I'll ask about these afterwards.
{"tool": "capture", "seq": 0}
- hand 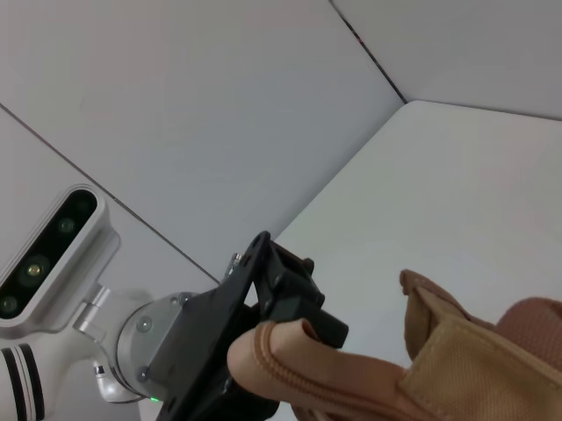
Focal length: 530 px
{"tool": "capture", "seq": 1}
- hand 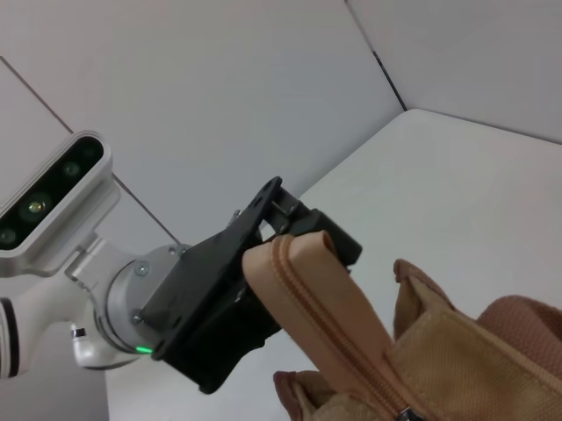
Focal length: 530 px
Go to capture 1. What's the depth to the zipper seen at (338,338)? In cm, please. Around 13.9cm
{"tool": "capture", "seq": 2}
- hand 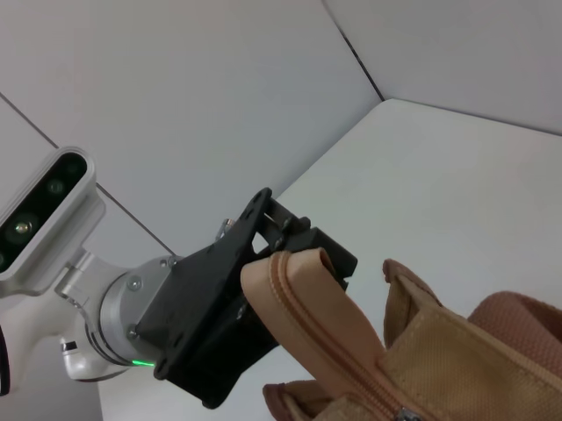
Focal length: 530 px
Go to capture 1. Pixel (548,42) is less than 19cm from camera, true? No
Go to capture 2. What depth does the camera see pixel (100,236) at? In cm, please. Around 74.2cm
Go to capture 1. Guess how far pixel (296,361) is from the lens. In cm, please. Around 54.6cm
